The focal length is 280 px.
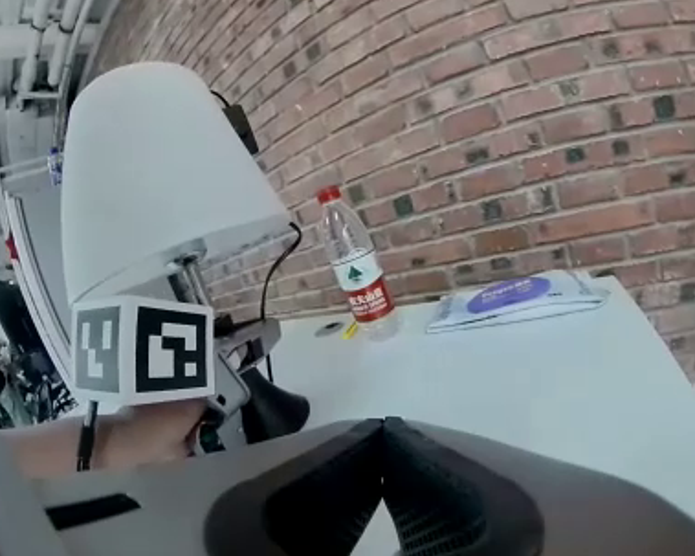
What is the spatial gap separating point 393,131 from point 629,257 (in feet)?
1.708

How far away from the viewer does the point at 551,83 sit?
0.335 metres

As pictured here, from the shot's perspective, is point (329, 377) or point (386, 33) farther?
point (386, 33)

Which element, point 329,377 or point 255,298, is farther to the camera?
point 255,298

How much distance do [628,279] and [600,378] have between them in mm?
386

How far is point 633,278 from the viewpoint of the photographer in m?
0.359

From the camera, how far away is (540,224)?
16.97 inches

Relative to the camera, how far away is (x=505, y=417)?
182mm

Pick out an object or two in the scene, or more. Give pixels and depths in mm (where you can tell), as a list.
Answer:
- flat pack [508,300]: 298 mm
- clear bottle [351,268]

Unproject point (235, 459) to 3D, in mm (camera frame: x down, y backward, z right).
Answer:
(52, -70, -34)

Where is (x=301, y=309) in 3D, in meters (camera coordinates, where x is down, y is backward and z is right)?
(0.096, -0.852, -0.142)

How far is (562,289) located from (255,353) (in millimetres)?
337

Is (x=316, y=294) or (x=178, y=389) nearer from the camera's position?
(x=178, y=389)

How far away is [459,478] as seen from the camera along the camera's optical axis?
0.194 ft

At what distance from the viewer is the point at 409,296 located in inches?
25.07

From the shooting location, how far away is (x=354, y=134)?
0.561 m

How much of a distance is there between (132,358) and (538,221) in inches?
22.65

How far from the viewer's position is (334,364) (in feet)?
1.256
